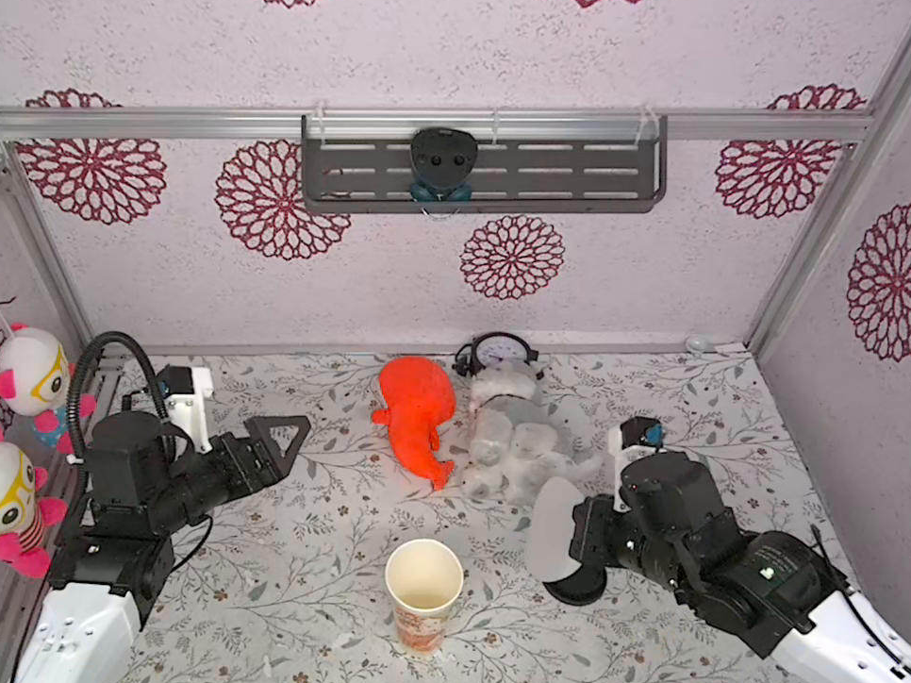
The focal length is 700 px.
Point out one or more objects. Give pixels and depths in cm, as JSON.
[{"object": "white grey plush rabbit", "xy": [516, 451], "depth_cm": 96.9}, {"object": "small alarm clock", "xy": [487, 348], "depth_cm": 121.6}]
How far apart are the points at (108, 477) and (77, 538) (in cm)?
7.0
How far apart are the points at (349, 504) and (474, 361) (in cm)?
33.5
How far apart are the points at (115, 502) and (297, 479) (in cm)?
49.1
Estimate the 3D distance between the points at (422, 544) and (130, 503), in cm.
34.3
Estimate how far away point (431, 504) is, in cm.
103.6
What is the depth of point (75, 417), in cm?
56.5
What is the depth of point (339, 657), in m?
0.894
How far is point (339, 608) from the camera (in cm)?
93.6
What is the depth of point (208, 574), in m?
0.967
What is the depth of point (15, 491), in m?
0.828
